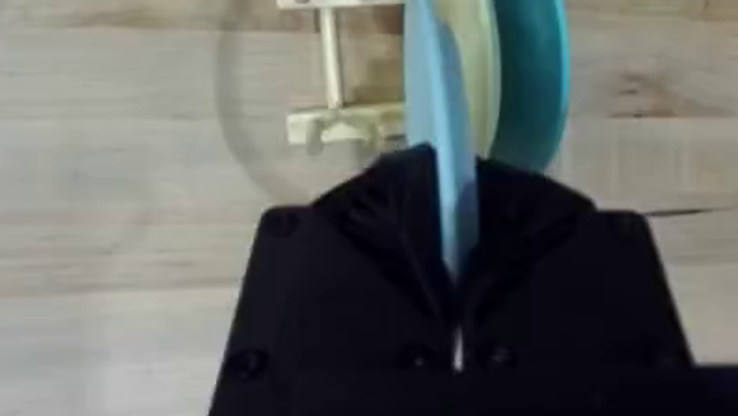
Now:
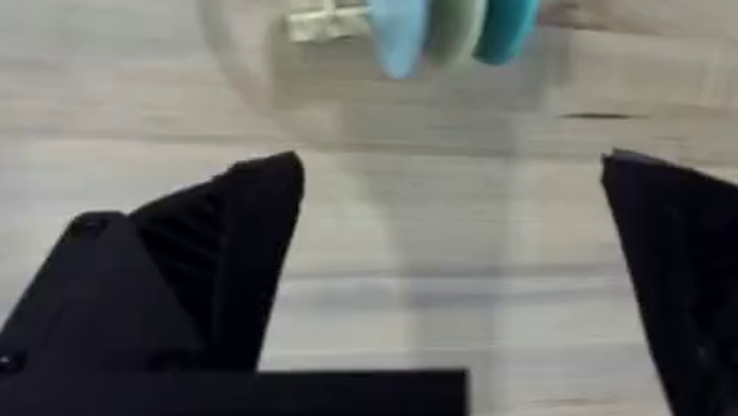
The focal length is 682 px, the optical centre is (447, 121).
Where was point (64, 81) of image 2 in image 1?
[74, 228]
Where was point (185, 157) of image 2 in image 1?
[209, 300]
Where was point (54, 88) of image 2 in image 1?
[64, 237]
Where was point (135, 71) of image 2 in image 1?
[149, 211]
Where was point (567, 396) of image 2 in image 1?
out of view
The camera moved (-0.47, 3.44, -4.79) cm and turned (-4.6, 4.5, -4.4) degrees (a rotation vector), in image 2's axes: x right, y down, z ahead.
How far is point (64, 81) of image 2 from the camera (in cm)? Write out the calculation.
Same point in image 1: (74, 228)
Lens distortion: small
Without the rotation = (74, 228) rotated by (4.6, -4.5, 4.4) degrees = (-1, 144)
Parallax in x = -1 − 64 = -65 px
Pixels from centre = -1 − 447 = -448 px
Depth = (focal length × move right − pixels from centre × move ahead) / parallax = (682 × (-0.47) − (-448) × (-4.79)) / (-65) = (-320.54 − 2145.92) / (-65) = -2466.46 / (-65) = 37.9 cm
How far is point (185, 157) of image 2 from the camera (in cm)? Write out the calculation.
Same point in image 1: (209, 300)
Lens distortion: small
Without the rotation = (209, 300) rotated by (4.6, -4.5, 4.4) degrees = (140, 226)
Parallax in y = 226 − 157 = 69 px
Pixels from centre = 226 − 121 = 105 px
Depth = (focal length × move down − pixels from centre × move ahead) / parallax = (682 × 3.44 − 105 × (-4.79)) / 69 = (2346.08 − (-502.95)) / 69 = 2849.03 / 69 = 41.3 cm
